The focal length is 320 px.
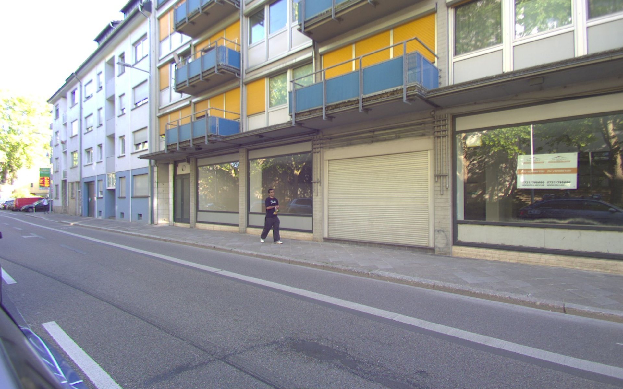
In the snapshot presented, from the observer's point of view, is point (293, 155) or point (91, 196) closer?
point (293, 155)

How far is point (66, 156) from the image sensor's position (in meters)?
34.3

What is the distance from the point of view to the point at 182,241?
471 inches

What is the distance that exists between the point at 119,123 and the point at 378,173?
67.8 ft

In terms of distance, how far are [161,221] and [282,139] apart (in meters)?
10.8

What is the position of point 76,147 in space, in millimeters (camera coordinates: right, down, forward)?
(-21448, -4107, 30132)

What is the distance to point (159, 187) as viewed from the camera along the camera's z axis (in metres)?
18.5

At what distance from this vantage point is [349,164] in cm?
985

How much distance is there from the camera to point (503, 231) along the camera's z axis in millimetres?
7136

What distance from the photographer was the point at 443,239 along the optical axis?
25.9ft

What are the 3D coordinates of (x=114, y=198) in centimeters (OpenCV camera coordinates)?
(-1491, 38, 2508)

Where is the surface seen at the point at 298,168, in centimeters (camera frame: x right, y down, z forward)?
(-51, -155, 2076)

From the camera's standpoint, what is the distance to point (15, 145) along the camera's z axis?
70972mm

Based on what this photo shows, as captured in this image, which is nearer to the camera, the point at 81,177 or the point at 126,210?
the point at 126,210

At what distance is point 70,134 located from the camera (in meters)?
31.6

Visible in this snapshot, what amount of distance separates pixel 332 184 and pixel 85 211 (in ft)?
90.6

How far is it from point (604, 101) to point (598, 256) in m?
2.83

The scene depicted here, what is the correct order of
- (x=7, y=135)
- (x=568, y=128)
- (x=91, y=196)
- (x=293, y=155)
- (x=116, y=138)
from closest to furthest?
(x=568, y=128)
(x=293, y=155)
(x=116, y=138)
(x=91, y=196)
(x=7, y=135)

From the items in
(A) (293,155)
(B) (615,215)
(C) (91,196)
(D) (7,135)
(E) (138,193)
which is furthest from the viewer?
(D) (7,135)

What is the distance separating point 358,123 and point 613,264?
6.35m

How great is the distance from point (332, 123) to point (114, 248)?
811 cm

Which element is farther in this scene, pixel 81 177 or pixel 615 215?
pixel 81 177

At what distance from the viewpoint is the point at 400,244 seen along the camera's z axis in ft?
28.5
